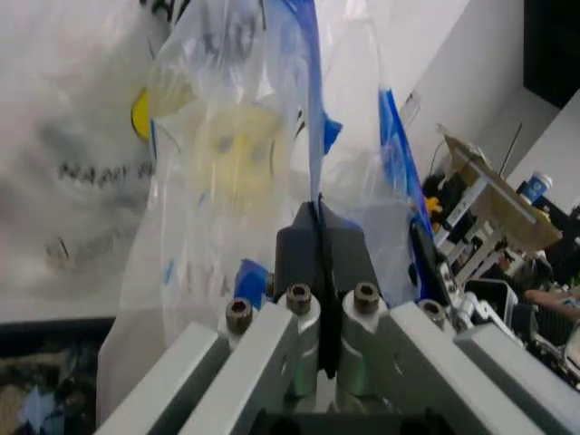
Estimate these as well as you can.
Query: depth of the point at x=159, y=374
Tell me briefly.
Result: About 2.6 inches.
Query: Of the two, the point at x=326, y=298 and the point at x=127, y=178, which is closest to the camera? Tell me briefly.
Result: The point at x=326, y=298 is the nearer one.
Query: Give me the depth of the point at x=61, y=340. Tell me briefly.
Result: Somewhere near 17.7 inches.
